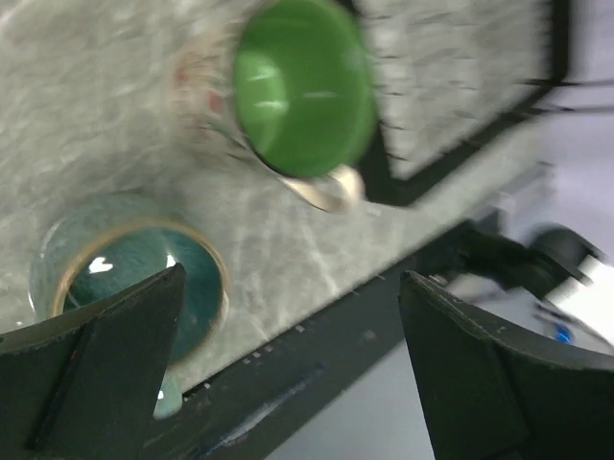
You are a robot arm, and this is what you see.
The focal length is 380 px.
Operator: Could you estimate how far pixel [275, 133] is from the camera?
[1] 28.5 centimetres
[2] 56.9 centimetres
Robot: [1] 28.5 centimetres
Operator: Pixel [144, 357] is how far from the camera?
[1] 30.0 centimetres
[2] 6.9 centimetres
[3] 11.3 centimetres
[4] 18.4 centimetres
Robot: [3] 11.3 centimetres
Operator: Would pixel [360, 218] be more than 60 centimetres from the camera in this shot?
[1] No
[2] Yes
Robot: [1] No
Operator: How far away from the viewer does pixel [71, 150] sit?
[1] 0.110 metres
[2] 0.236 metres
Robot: [2] 0.236 metres
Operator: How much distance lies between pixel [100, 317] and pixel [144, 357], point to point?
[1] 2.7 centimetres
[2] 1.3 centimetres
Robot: [1] 2.7 centimetres
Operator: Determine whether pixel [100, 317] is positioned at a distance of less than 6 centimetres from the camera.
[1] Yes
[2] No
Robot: [2] No
